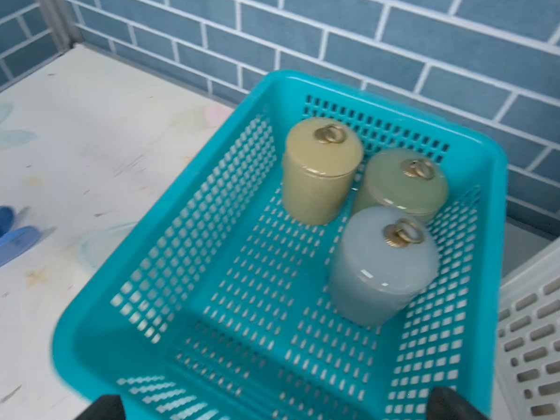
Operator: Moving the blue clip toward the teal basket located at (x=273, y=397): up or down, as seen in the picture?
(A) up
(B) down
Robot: B
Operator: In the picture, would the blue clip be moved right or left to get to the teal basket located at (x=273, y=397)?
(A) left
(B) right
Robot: B
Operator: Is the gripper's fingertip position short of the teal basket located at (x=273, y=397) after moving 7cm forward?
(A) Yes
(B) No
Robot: A
